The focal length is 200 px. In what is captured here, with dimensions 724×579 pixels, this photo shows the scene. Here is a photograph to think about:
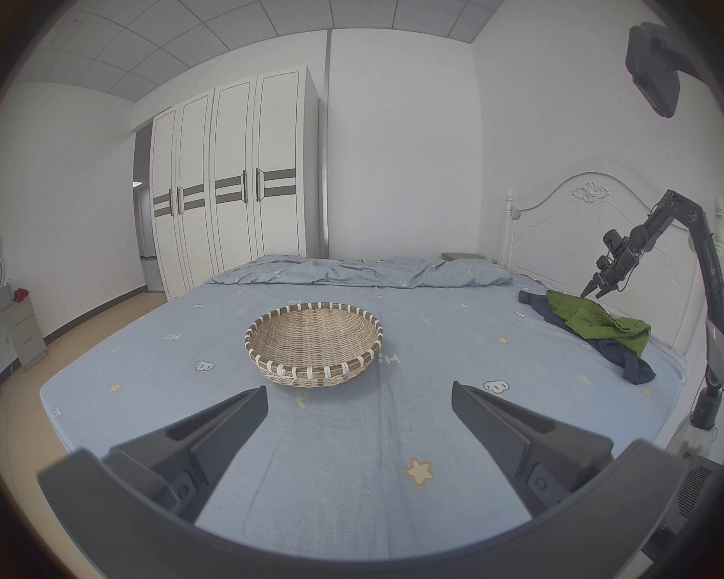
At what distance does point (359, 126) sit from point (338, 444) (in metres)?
2.180

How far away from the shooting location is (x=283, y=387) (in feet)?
1.096

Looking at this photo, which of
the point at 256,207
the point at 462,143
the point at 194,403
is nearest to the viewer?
the point at 194,403

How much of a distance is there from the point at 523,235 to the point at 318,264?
137.6 cm

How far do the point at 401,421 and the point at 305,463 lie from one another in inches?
6.02

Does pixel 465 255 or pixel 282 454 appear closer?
pixel 282 454

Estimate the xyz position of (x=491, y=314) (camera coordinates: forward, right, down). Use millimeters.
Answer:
(626, 449, 88)

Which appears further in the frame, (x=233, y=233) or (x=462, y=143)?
(x=462, y=143)

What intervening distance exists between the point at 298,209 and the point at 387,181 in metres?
0.910

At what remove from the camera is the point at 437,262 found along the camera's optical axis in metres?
1.084

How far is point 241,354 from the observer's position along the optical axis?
42.1 centimetres

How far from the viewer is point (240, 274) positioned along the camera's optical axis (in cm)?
99.0

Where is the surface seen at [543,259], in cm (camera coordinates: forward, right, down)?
(98.7, 112.5, -18.4)

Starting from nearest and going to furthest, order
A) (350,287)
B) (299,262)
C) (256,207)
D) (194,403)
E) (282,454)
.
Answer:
(282,454) → (194,403) → (350,287) → (299,262) → (256,207)

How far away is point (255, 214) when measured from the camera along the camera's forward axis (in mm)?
1329

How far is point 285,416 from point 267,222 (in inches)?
55.11

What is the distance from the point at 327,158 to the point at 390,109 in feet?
2.548

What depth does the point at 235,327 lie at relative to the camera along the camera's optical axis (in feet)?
1.743

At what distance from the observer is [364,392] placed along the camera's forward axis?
0.334m

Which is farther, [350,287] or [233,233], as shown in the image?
[233,233]

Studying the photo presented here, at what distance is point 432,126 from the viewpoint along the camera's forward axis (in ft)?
5.081

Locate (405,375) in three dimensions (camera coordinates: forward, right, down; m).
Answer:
(0.374, 0.086, 0.169)

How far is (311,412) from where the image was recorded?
28.7 centimetres
